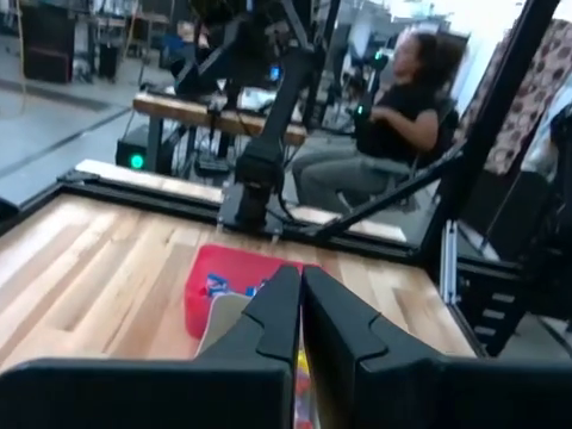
Prompt: Estimate the real-world distance between the spot at pixel x=51, y=211 and the spot at pixel x=253, y=182. (in inches) Digits only.
Response: 14.0

Prompt: Please tell me the depth of the spot at pixel x=236, y=354 as seen from the camera. (in inches) Digits only.
Response: 2.3

Prompt: does the camera sit more than 270 in from the spot at pixel x=84, y=125
Write 1 for yes and 0 for no.
Response: 0

Prompt: depth check: the spot at pixel x=253, y=182 beyond the spot at pixel x=36, y=324? Write 1 for yes and 0 for no.
Response: 1

Prompt: the depth at the spot at pixel x=305, y=237? (in inches) Digits only.
Response: 29.8

Prompt: What is the true 3D distance from the spot at pixel x=236, y=354 to the spot at pixel x=36, y=324? (in inches) Digits only.
Response: 18.7

Prompt: Measured from the camera, is the spot at pixel x=51, y=211 farther than the spot at pixel x=484, y=322? Write 1 for yes and 0 for no.
Response: 0

